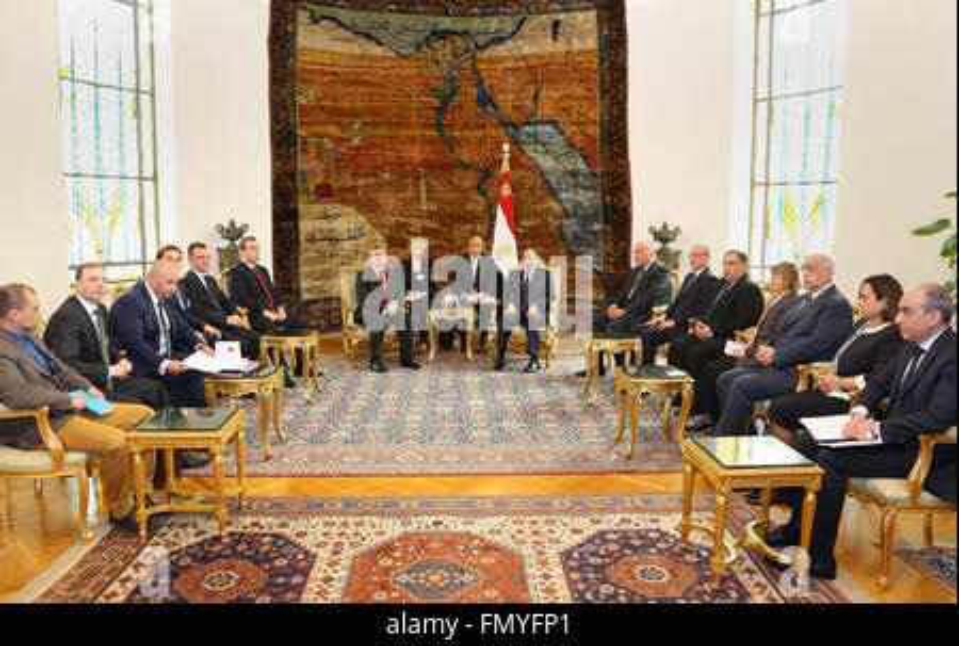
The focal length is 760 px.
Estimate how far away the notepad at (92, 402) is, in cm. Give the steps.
Opposite edges: (70, 393), (111, 411)
Real size ≈ 26.8 cm
Apparent size = √((111 − 70)² + (411 − 393)²) = 45 px
Depth = focal length × real size ÷ apparent size = 760 × 26.8 ÷ 45 = 452.6 cm
